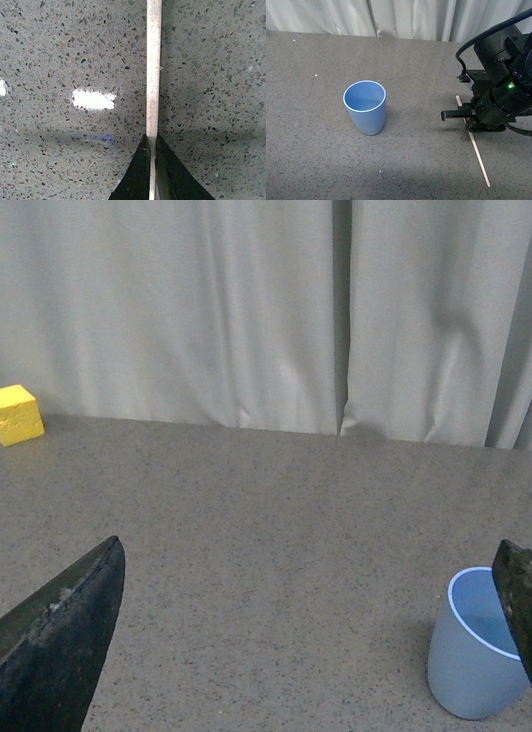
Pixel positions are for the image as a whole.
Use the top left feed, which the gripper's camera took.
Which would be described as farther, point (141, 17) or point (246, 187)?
point (246, 187)

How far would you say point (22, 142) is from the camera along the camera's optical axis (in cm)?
10.8

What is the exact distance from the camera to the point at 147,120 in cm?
9.5

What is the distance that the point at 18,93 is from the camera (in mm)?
100

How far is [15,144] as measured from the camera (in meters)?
0.11

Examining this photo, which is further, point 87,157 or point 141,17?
point 87,157

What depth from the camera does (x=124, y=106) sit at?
10.0 cm

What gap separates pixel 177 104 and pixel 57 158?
8.6 cm

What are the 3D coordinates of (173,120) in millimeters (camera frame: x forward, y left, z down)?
(101, -25, 11)

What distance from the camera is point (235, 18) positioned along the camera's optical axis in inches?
3.36

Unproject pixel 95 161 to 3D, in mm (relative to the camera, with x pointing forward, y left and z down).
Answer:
(110, 25, 40)

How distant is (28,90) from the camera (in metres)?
0.10

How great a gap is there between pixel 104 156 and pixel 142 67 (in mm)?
62

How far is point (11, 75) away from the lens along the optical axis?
98 millimetres

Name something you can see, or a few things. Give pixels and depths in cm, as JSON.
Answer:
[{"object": "stick", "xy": [153, 67], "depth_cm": 8.6}]

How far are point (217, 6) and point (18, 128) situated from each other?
0.14 m

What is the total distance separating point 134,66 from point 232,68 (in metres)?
0.06
